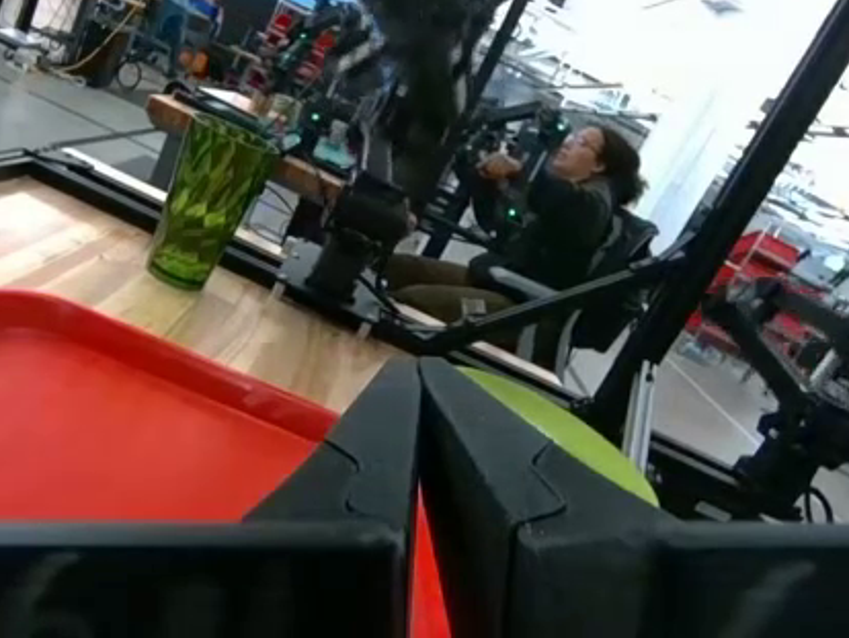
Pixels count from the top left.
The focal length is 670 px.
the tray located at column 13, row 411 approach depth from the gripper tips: 23.2 cm
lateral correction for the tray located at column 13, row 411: left
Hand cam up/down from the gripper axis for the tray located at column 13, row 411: down
